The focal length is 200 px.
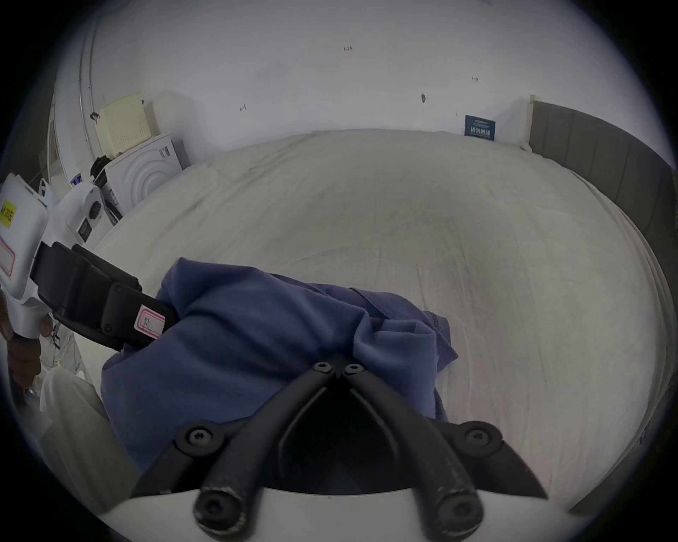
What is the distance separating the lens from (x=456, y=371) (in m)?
0.102

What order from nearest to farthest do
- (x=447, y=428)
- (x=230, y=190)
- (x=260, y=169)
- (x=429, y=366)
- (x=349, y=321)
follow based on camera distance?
(x=447, y=428) < (x=429, y=366) < (x=349, y=321) < (x=230, y=190) < (x=260, y=169)

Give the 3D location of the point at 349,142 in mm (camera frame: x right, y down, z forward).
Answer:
(31, -389, 527)

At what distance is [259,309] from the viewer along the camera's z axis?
113 mm

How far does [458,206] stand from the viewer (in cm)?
22.2

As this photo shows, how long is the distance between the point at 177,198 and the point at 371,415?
659 millimetres

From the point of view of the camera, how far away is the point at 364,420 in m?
0.067

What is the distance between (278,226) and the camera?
0.235 m

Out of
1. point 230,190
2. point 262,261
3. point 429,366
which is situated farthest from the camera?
point 230,190

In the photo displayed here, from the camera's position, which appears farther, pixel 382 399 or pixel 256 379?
pixel 256 379

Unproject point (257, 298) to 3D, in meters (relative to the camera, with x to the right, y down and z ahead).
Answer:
(-0.050, 0.017, 0.116)

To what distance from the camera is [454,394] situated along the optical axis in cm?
9.2

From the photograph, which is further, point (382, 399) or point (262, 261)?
point (262, 261)

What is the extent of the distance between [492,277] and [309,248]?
176 mm

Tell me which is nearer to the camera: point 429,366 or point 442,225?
point 429,366

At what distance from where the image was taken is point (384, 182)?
283mm

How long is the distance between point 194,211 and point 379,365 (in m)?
0.417

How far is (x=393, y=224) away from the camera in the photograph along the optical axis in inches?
8.21

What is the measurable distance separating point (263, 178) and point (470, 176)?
0.403m

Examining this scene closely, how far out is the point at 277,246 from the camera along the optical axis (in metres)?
0.208

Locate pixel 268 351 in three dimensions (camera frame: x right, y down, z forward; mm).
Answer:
(-41, 46, 106)

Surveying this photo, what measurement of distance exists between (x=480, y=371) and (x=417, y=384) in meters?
0.054

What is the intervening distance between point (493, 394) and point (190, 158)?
6.100ft
